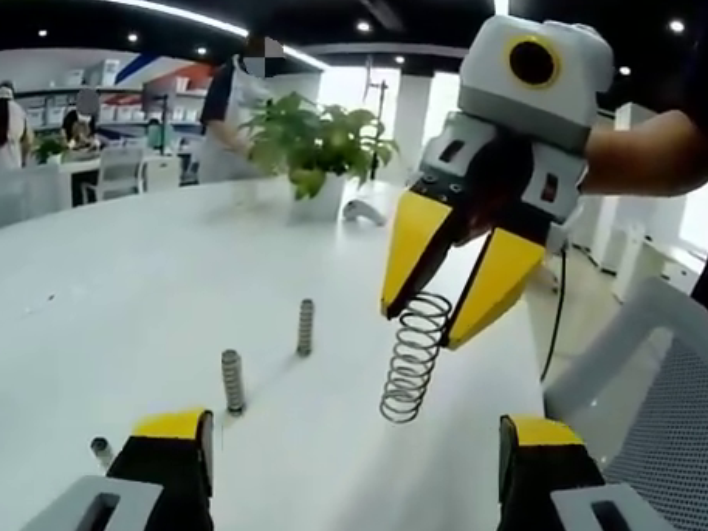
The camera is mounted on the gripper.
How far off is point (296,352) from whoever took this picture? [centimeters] Around 31.7 centimeters
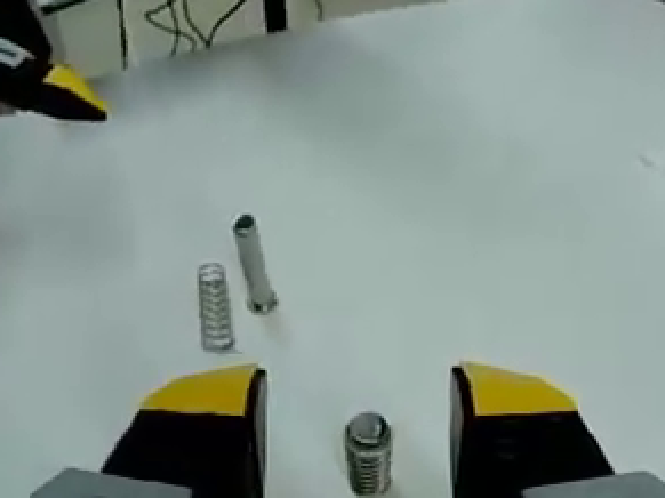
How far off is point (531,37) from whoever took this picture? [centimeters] Around 57.0 centimeters
